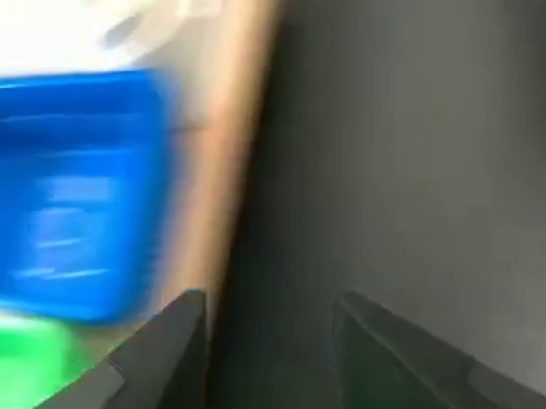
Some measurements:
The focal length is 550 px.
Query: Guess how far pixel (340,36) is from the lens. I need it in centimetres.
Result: 36.1 centimetres
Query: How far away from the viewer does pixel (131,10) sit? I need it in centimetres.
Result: 22.8 centimetres
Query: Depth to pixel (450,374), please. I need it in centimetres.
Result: 7.2 centimetres
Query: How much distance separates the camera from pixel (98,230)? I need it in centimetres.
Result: 29.8 centimetres
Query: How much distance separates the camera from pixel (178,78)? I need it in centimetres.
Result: 28.3 centimetres
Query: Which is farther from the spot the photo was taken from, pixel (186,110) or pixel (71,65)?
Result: pixel (186,110)
